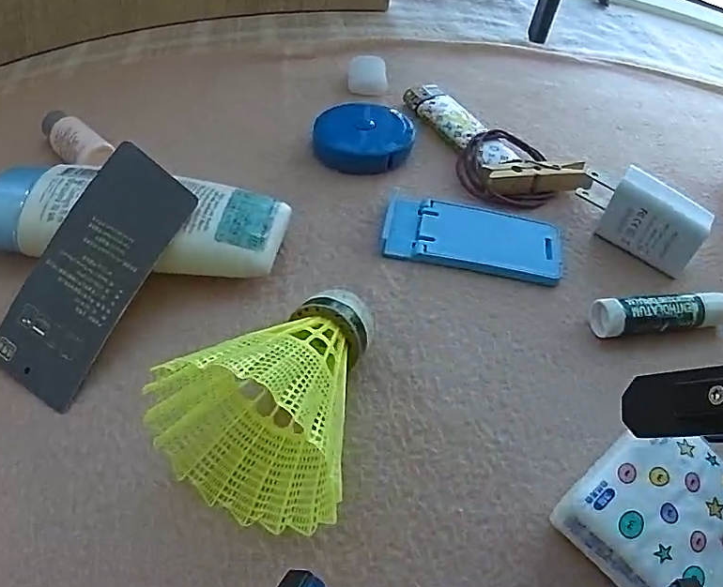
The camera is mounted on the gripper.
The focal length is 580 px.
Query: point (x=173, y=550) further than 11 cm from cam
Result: Yes
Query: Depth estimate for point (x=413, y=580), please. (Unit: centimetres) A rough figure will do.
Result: 17 cm
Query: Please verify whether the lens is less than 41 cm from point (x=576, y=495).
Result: Yes
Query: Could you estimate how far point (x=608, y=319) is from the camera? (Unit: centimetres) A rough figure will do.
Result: 22 cm
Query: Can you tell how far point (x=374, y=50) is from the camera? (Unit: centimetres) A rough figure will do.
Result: 39 cm
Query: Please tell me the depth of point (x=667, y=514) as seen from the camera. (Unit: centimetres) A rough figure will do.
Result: 16 cm
